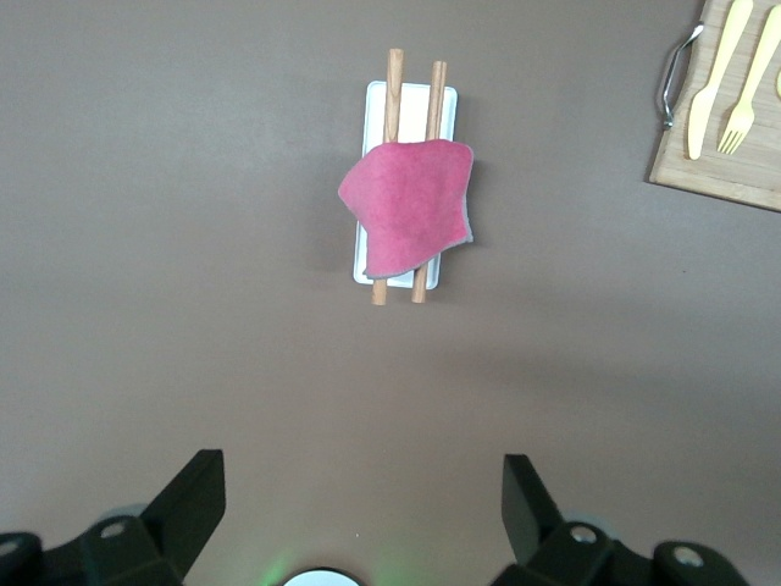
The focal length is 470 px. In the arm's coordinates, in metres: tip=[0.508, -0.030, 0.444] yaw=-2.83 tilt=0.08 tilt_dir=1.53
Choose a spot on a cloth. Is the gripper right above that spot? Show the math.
Cloth: at (405, 192)
Where the gripper would land: (395, 291)
Error right in the picture: about 0.014 m
Error up in the picture: about 0.116 m
Picture right, in the arm's axes = (cos(yaw), sin(yaw)) = (cos(-2.83), sin(-2.83)) = (-0.952, -0.307)
Picture up, in the arm's axes = (-sin(yaw), cos(yaw)) = (0.307, -0.952)
Move = error right * picture right + error up * picture up = 0.014 * (-0.952, -0.307) + 0.116 * (0.307, -0.952) = (0.022, -0.115) m
Goal = tip + move = (0.508, -0.030) + (0.022, -0.115) = (0.530, -0.145) m
Length of the move = sqrt(0.022^2 + (-0.115)^2) = 0.117 m
Lined up (within 0.02 m)? 0.117 >= 0.02, so no
